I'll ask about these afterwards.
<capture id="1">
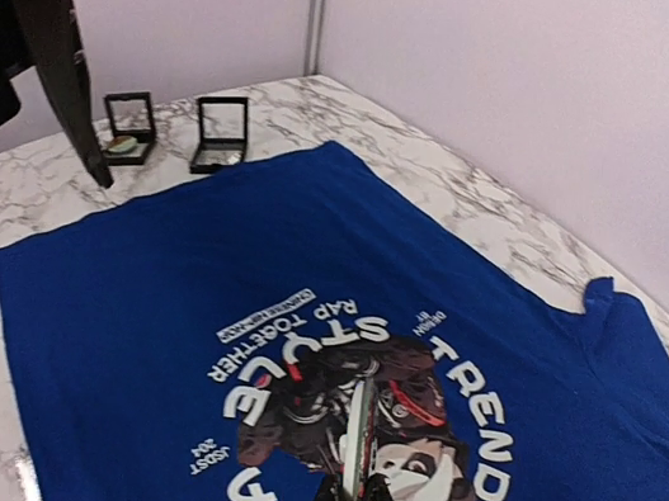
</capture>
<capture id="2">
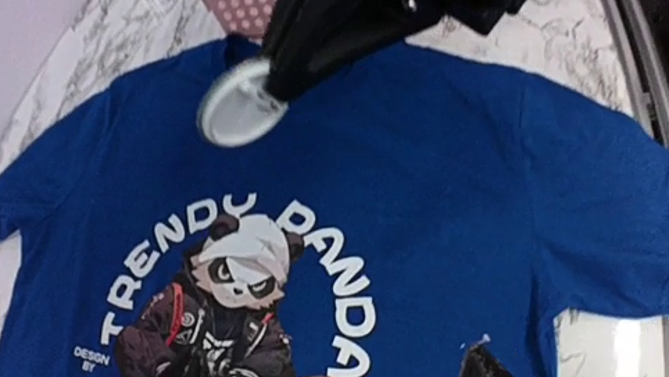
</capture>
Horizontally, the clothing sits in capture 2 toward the right.
